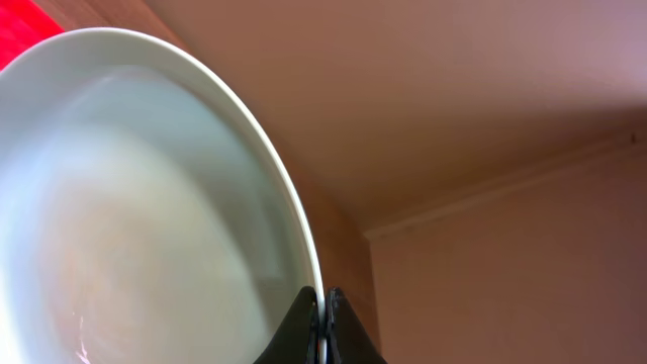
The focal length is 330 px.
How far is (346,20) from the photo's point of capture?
1.648 ft

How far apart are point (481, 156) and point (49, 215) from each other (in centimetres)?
76.8

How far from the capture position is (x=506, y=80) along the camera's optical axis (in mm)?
589

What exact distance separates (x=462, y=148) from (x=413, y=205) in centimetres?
20.5

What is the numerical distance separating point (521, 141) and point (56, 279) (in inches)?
31.26

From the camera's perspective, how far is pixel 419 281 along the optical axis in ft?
2.540

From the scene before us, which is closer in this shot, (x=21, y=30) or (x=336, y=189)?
(x=21, y=30)

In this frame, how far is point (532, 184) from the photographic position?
0.763m

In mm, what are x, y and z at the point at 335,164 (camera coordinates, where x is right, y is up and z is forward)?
(32, 36, 731)

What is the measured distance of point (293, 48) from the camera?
1.744 ft

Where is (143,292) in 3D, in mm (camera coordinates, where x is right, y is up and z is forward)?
(-61, -38, 112)

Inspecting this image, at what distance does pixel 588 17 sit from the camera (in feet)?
1.680

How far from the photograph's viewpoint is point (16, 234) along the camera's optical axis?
0.121 metres

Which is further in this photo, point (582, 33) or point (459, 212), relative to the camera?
point (459, 212)

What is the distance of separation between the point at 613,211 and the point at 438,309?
0.408 meters

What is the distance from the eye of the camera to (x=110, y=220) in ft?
0.360

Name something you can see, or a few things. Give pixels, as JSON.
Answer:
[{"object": "plate", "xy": [152, 202]}]

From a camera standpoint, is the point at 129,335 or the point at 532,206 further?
the point at 532,206
